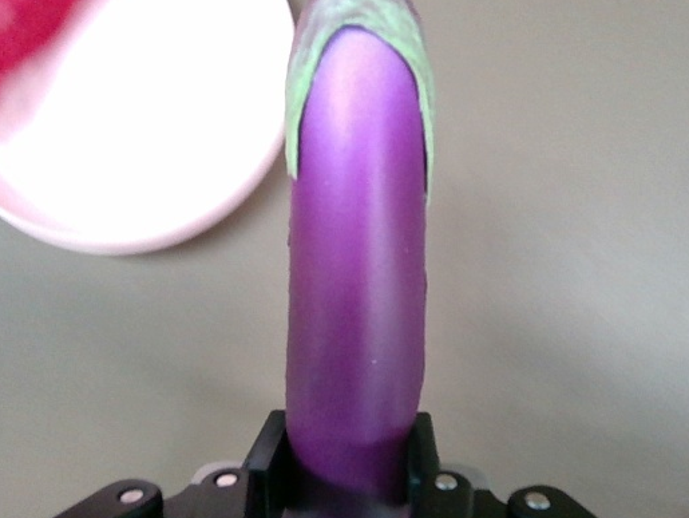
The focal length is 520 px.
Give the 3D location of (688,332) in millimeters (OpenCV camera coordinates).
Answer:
(201, 43, 287)

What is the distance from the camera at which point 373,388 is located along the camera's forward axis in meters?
0.124

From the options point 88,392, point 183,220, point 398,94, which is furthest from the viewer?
point 88,392

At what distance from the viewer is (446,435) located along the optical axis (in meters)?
0.298

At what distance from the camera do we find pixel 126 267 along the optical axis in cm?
30.9

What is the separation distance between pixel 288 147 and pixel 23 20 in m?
0.241

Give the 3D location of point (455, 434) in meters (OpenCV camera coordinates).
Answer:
(0.065, 0.102, 0.297)

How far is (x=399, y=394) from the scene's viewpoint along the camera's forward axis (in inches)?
4.98

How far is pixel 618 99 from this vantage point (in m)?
0.287

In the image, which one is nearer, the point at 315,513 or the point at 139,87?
the point at 315,513

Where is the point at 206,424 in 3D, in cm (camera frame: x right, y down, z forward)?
(-8.0, 9.7, 30.8)

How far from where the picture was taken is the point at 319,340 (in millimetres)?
125

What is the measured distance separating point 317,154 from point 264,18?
19.9 centimetres

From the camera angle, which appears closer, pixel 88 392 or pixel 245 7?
pixel 245 7

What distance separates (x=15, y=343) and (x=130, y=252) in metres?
0.092

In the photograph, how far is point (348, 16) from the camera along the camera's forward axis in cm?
11.5

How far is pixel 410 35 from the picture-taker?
0.118 meters

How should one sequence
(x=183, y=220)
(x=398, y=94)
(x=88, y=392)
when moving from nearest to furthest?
(x=398, y=94) → (x=183, y=220) → (x=88, y=392)

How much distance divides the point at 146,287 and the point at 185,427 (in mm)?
85

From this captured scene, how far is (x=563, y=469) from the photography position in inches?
11.54

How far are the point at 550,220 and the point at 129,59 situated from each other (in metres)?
0.256
